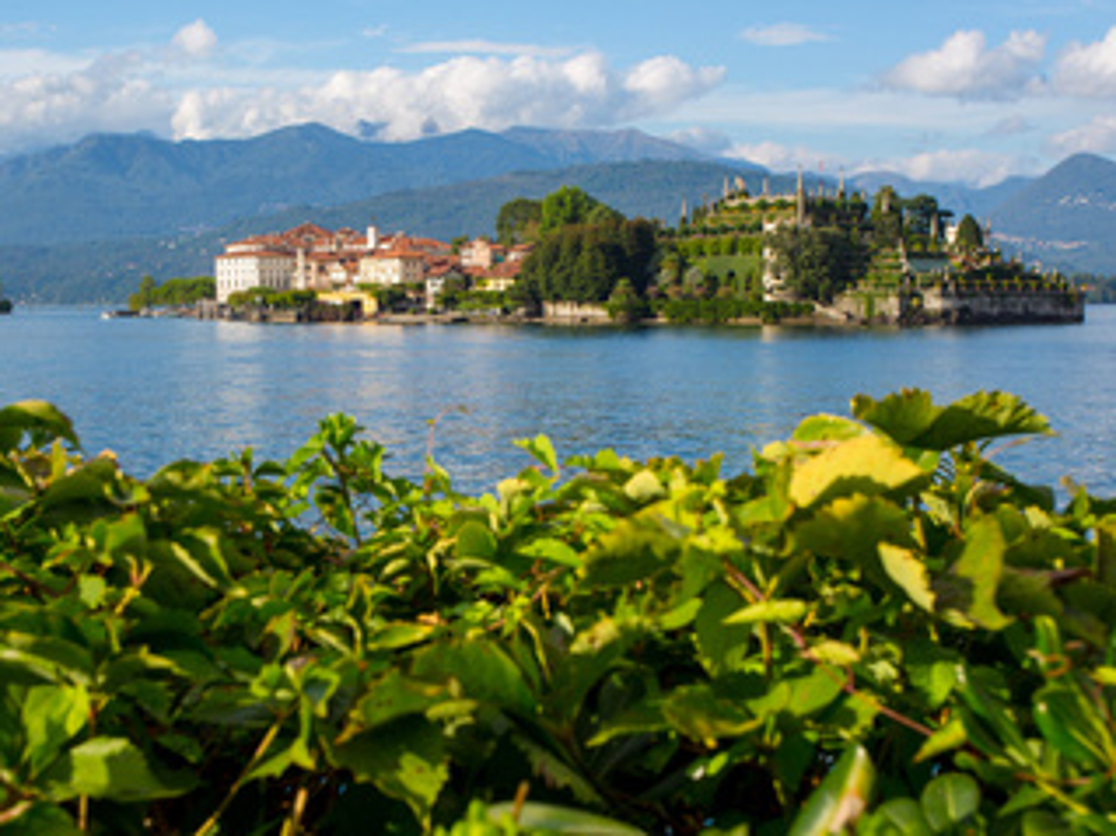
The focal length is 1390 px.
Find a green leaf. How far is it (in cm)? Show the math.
Pixel: (949, 421)
Endpoints: (851, 414), (1051, 428)
Size in pixels = √((1051 - 851)² + (428 - 414)²) = 200 px
True size ≈ 9.0 cm
Distance from the camera = focal length · true size / size in pixels = 1390 · 9.0 / 200 = 62.5 cm
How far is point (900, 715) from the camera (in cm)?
62.3
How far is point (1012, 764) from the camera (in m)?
0.62
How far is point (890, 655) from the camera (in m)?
0.62
